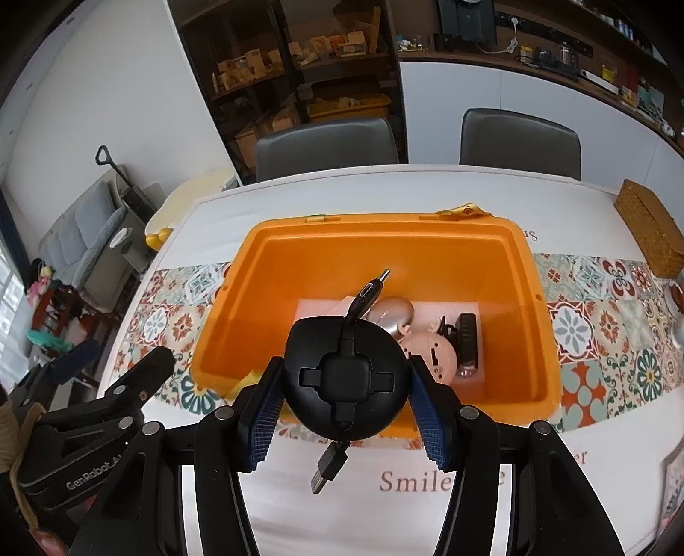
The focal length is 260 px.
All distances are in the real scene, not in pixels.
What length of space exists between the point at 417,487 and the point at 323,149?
0.702m

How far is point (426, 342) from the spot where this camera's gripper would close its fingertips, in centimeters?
16.3

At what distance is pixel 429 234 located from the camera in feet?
0.819

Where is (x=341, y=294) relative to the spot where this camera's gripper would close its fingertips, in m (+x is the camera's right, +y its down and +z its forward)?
(-0.008, -0.037, 0.228)

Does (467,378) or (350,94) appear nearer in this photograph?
(467,378)

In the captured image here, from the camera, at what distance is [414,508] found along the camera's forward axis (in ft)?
0.692

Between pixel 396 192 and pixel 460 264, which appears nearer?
pixel 460 264

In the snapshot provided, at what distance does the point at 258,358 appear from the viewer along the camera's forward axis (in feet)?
0.916

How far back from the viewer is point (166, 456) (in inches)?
2.13

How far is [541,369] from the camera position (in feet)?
0.482

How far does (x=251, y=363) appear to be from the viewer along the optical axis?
0.866 feet

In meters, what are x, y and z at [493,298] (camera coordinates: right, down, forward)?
(0.165, 0.004, 0.264)

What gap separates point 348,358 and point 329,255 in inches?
8.08

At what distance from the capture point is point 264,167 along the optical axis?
2.098 ft

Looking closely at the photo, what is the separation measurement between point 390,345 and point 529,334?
14.2 centimetres

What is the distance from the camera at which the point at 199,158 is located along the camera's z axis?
1379mm

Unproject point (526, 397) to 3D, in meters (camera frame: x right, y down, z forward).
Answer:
(0.136, 0.078, 0.154)

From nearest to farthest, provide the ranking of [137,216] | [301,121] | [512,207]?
[512,207] → [301,121] → [137,216]

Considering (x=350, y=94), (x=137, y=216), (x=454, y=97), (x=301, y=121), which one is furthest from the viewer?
(x=137, y=216)

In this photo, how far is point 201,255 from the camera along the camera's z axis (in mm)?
521

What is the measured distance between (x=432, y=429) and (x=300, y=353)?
0.060 meters

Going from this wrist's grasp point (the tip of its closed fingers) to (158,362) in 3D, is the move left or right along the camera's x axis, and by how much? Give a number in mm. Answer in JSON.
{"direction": "left", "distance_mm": 102}

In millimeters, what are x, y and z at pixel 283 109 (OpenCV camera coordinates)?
(-314, -929, 1061)

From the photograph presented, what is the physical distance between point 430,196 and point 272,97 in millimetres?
1155

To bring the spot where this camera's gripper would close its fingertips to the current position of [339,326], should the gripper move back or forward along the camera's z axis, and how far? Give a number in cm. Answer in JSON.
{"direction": "back", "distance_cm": 2.0}

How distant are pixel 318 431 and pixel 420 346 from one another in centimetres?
19.2
